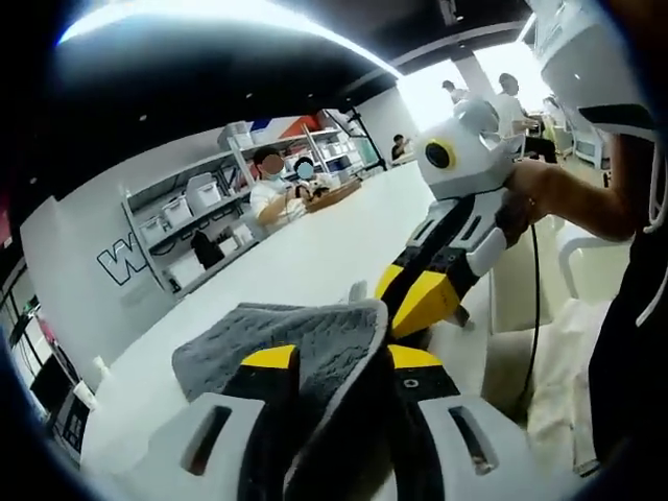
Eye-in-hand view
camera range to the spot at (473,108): 12.0 cm.
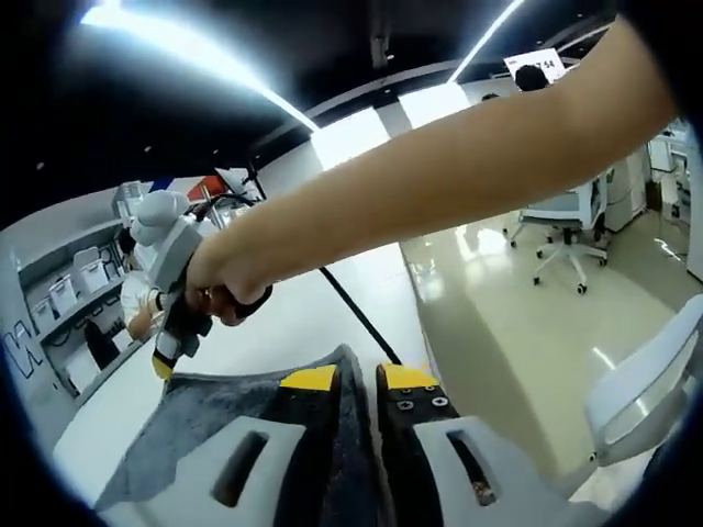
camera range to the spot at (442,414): 6.3 cm.
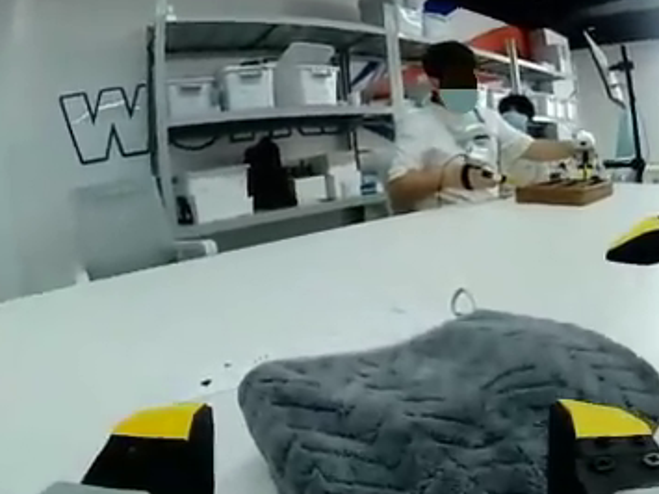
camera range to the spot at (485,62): 305.1 cm.
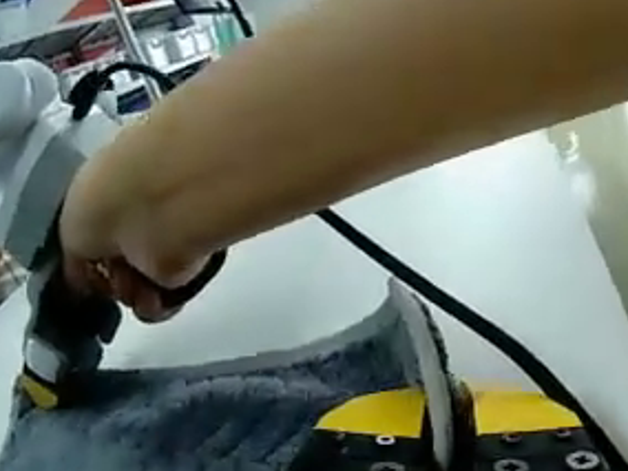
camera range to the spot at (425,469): 7.5 cm.
